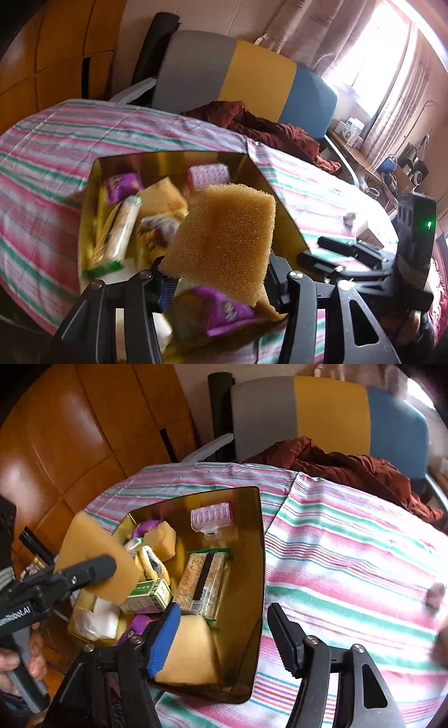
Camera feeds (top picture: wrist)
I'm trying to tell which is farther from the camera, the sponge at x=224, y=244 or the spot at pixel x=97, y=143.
The spot at pixel x=97, y=143, it's more distant.
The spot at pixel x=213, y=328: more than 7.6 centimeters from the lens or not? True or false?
True.
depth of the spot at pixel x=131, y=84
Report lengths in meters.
I'd estimate 0.826 meters.
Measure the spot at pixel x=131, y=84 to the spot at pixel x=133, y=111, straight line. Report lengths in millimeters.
They're about 683 millimeters apart.
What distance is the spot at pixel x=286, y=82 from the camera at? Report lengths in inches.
30.6 inches from the camera.
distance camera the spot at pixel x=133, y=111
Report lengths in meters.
That's 0.420 meters.
